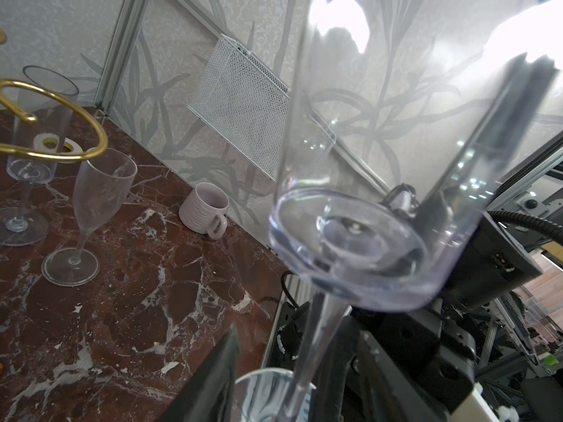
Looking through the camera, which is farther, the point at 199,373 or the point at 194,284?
the point at 194,284

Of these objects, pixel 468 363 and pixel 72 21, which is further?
pixel 72 21

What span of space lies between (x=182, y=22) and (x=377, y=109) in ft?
1.830

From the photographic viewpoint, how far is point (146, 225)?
0.546 metres

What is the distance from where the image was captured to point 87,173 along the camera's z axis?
0.971ft

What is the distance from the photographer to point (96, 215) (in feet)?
1.097

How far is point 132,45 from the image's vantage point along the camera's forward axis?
68.6 cm

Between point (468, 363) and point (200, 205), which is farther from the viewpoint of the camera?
point (200, 205)

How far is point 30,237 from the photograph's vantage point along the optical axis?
1.312 ft

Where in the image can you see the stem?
[312, 347]

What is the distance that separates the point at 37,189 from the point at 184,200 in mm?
276

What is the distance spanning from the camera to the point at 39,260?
0.389m

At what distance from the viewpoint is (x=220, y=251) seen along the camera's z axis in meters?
0.627

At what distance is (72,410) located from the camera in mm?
307

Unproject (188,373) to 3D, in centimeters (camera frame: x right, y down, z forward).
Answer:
(-15.1, 25.1, 40.2)

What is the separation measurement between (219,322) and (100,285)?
214mm

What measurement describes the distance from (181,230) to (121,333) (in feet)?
0.816

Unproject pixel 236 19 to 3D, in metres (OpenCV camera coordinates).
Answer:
(-0.113, -0.458, 0.611)
